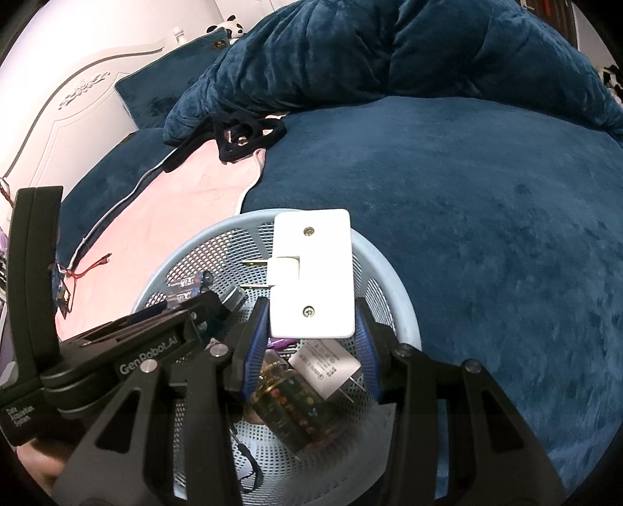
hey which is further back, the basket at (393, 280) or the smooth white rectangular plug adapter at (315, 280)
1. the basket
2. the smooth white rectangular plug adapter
1
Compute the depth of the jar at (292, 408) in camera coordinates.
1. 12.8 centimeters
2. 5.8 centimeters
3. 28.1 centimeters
1
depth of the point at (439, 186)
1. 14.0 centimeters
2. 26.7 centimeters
2
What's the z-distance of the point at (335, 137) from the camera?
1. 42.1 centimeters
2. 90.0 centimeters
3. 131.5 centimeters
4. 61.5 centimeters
1
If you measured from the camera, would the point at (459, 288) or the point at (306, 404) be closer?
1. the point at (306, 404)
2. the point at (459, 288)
1
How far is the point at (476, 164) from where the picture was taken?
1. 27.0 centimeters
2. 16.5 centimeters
1
